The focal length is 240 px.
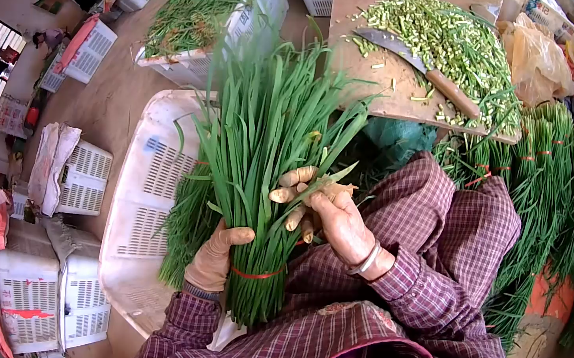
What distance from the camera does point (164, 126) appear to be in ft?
2.335

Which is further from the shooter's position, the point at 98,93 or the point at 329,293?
the point at 98,93

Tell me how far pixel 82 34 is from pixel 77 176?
64.56 inches

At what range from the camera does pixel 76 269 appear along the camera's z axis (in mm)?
710

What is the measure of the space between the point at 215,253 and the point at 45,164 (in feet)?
4.384

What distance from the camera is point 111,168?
113.0cm

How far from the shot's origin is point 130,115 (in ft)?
3.930

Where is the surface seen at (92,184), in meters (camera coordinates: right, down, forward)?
(-1.060, 0.038, 1.019)

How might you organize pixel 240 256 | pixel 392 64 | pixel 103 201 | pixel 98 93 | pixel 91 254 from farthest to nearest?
pixel 98 93 → pixel 103 201 → pixel 91 254 → pixel 392 64 → pixel 240 256

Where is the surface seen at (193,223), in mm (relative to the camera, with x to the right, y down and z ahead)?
(-279, 138, 687)

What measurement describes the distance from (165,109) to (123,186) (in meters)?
0.280

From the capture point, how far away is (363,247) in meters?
0.242

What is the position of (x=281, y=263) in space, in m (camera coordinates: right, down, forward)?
(-0.006, 0.119, 0.329)

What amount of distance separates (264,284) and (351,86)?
0.366 meters

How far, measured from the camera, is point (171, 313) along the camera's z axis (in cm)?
31.0

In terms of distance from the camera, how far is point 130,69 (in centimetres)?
134.4

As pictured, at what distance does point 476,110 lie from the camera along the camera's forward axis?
0.317 meters

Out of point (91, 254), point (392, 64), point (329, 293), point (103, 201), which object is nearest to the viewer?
point (329, 293)

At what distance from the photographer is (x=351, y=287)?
34.7 cm

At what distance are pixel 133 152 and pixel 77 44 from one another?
1996mm

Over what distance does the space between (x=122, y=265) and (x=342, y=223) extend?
74.1 cm

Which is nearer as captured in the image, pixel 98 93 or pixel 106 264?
pixel 106 264

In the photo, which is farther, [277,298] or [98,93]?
[98,93]
